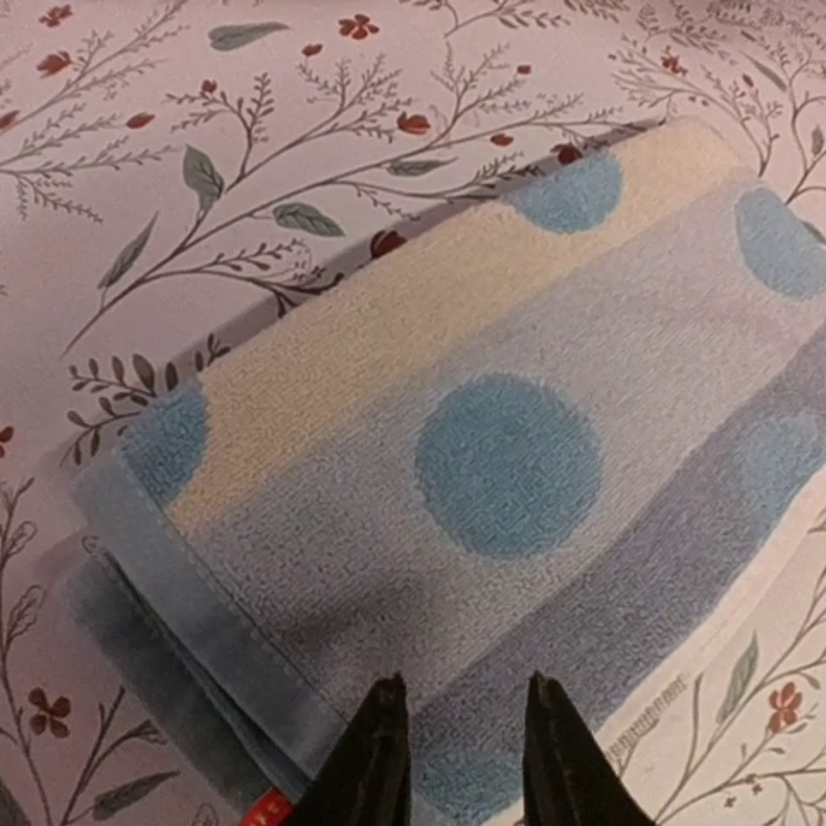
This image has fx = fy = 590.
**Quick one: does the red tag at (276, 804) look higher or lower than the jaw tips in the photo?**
lower

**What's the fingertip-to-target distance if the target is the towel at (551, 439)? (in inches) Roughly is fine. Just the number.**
3

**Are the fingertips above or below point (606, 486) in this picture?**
below

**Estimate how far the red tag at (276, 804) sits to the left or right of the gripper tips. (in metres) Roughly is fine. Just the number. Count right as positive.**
-0.04

